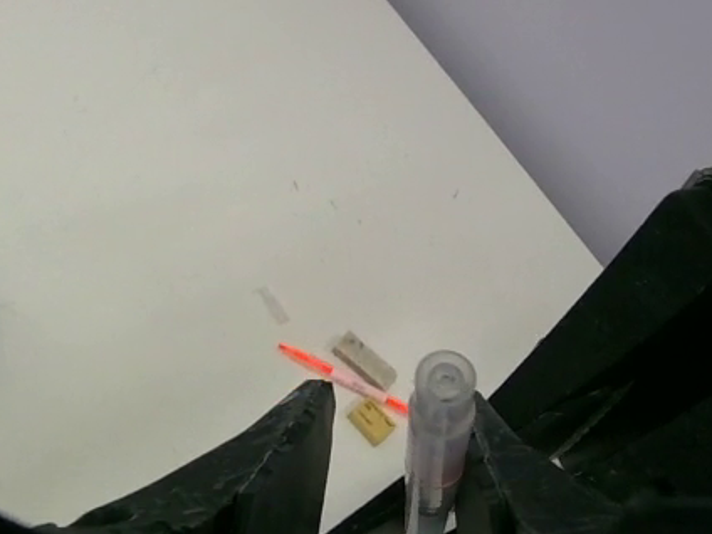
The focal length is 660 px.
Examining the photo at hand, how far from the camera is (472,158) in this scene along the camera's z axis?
2.409 feet

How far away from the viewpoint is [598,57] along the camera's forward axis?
70.4 centimetres

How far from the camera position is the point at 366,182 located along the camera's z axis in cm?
64.6

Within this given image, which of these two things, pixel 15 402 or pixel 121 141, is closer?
pixel 15 402

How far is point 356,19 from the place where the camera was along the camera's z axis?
78.6 centimetres

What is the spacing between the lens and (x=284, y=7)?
742 mm

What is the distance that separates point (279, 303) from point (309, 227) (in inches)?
3.39

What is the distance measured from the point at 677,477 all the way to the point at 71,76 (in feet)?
1.88

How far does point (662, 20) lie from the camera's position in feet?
2.12

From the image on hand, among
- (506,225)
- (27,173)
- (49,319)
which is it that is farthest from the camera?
(506,225)

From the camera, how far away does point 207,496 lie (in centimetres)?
8.2

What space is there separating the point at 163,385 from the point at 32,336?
0.285 feet

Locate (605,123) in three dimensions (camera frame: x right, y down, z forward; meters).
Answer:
(0.275, -0.158, 0.720)

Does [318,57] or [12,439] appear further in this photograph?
[318,57]

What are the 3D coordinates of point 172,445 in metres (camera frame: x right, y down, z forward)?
(-0.120, 0.118, 0.437)

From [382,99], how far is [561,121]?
0.21 metres

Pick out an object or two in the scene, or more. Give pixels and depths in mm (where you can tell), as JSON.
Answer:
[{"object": "salmon pen", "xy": [318, 363], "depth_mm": 511}, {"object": "grey pen", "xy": [440, 427]}]

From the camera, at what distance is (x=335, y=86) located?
70.4 centimetres
